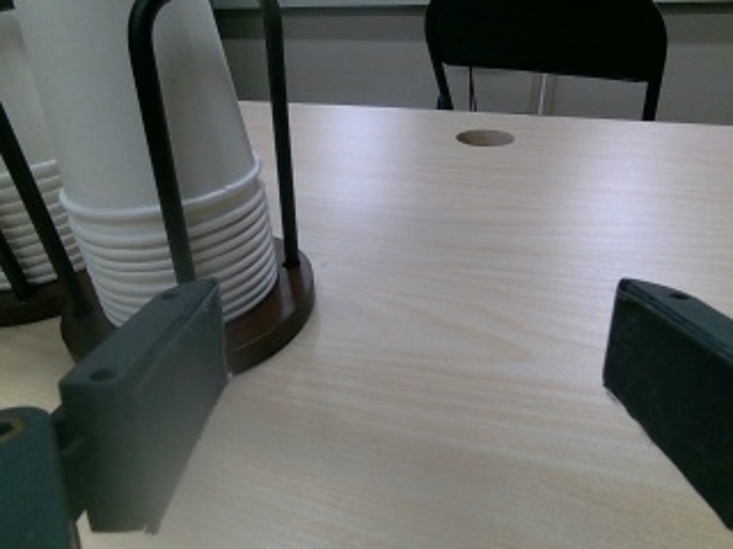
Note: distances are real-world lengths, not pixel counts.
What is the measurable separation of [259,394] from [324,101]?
5.269 feet

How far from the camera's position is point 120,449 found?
0.216 feet

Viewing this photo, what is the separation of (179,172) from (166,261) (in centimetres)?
3.2

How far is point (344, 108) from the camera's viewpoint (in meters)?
0.530

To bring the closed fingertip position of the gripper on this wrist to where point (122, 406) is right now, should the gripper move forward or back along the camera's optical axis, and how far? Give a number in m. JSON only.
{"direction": "back", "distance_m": 0.048}

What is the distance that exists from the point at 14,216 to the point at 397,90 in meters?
1.473

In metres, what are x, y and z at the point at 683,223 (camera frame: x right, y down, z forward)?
(0.181, -0.029, 0.281)

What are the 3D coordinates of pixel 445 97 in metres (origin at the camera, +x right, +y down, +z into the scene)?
(0.179, -0.402, 1.125)

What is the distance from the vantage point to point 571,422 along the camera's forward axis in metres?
0.166

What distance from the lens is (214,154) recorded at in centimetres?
17.4

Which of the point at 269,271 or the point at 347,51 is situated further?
the point at 347,51

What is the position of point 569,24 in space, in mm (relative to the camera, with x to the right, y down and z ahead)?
(342, -424, 833)

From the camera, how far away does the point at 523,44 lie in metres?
0.905

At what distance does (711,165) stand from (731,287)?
0.563 feet

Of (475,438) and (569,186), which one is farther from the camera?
(569,186)

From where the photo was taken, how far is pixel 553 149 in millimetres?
395

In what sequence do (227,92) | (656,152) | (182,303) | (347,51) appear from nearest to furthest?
(182,303) → (227,92) → (656,152) → (347,51)

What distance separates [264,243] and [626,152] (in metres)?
0.315

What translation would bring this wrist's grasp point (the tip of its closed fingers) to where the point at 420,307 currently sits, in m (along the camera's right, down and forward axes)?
(0.014, 0.009, 0.111)

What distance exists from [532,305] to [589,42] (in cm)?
80.1

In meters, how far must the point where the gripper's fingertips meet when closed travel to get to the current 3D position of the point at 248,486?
0.083

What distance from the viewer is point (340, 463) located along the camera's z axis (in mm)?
156

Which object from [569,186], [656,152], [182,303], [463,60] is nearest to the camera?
[182,303]

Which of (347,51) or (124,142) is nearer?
(124,142)

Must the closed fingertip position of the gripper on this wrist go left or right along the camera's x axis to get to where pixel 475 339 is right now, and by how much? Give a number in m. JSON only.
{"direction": "right", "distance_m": 0.035}

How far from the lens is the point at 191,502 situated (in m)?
0.147

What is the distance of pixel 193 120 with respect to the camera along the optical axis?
16.6cm
